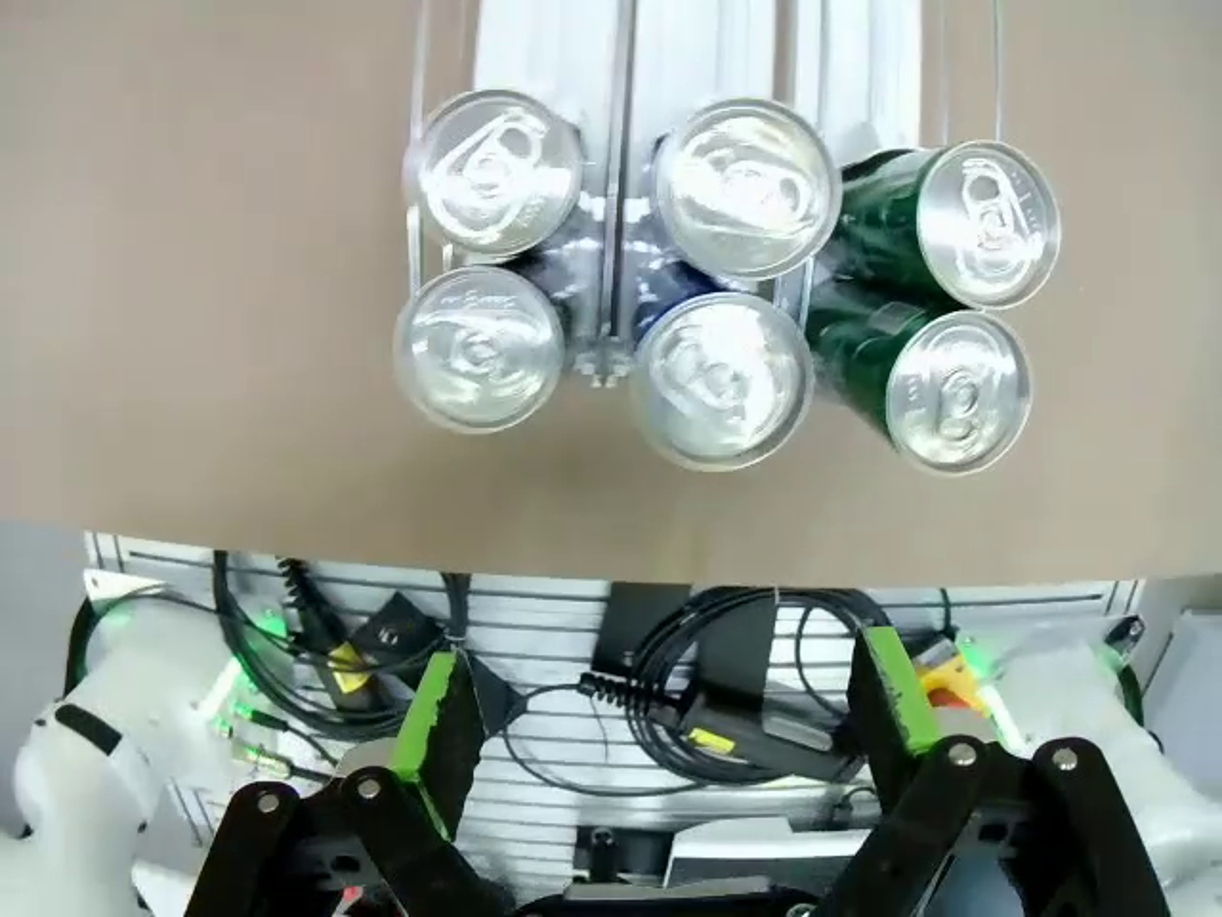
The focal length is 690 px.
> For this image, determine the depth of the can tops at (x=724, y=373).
About 19.1 cm.
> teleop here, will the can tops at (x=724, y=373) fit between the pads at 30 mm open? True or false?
false
